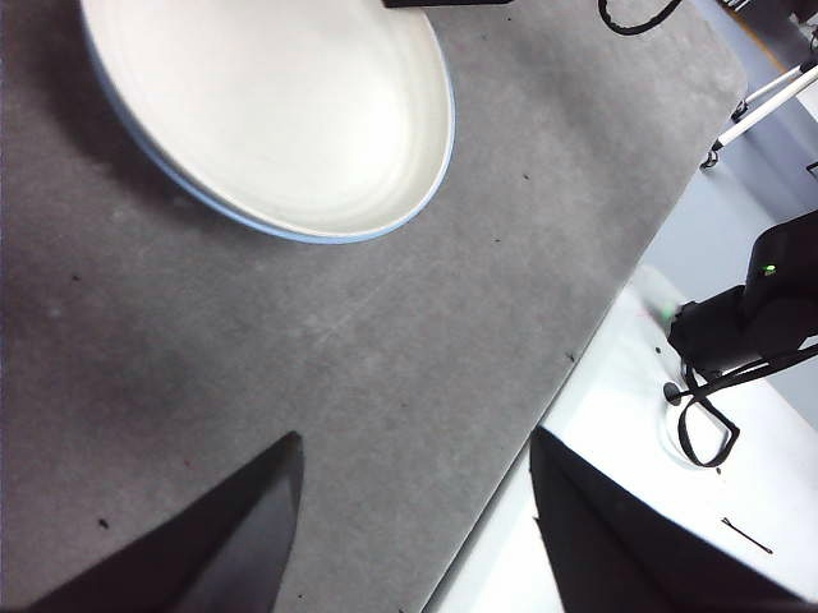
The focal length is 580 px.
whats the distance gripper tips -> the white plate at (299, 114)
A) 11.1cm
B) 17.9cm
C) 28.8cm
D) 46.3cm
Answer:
C
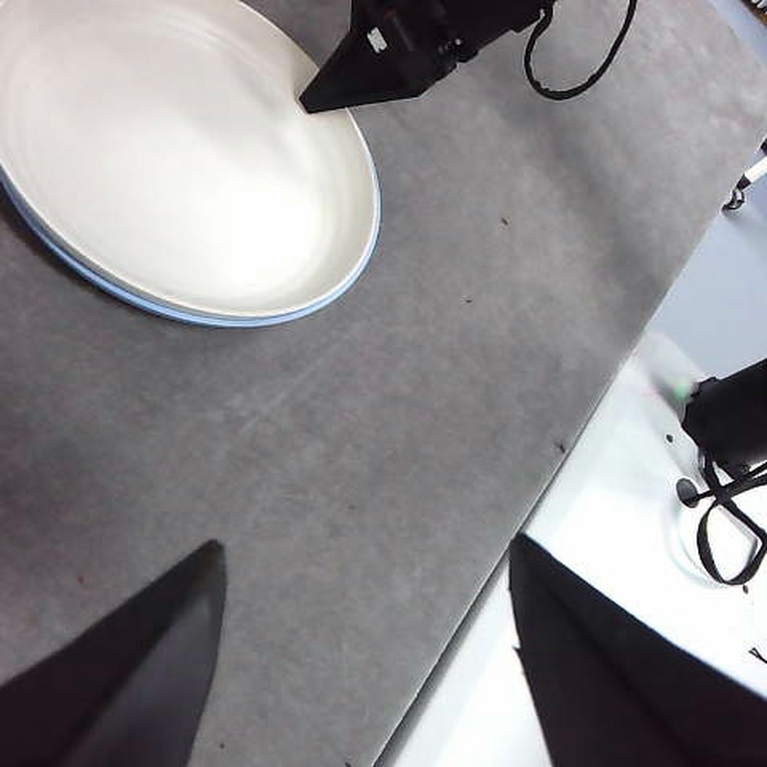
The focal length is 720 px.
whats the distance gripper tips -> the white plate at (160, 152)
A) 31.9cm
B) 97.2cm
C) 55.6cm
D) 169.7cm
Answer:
A
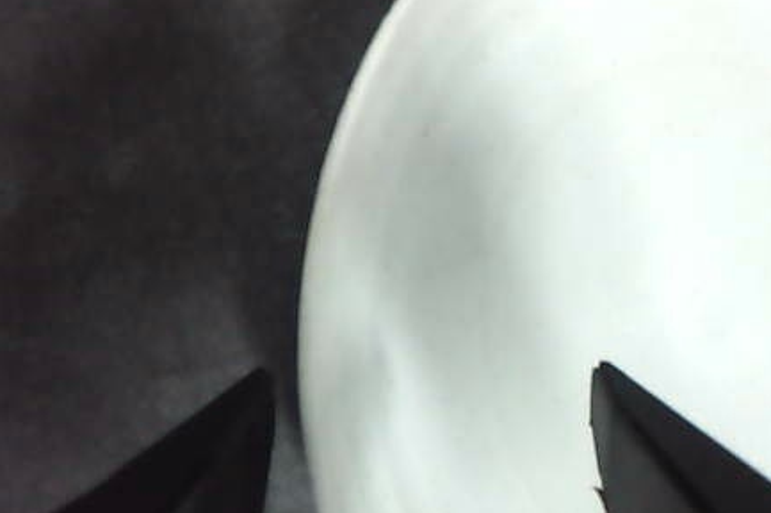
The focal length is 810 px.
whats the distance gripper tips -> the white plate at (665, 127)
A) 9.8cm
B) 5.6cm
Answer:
A
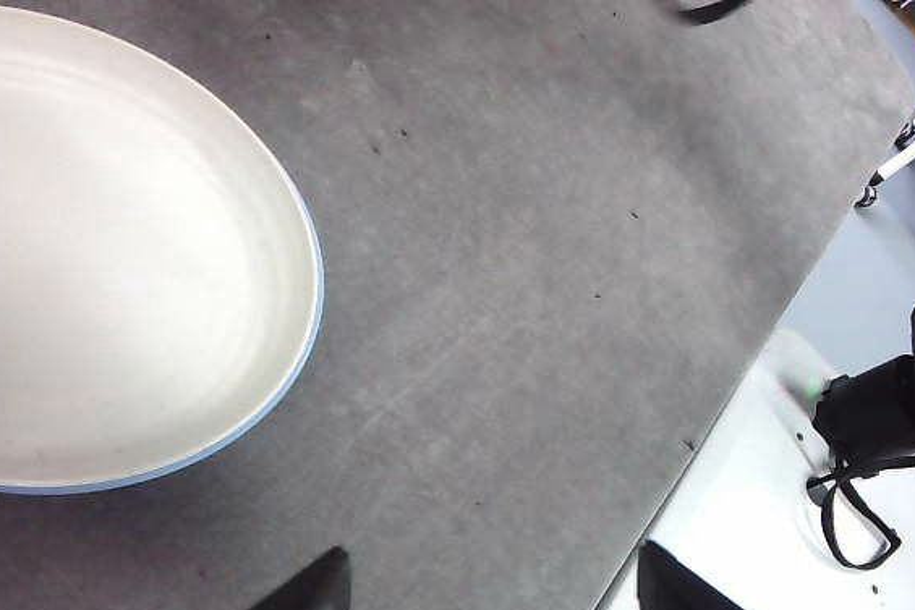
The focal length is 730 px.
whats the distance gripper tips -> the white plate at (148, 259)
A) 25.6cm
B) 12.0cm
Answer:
A
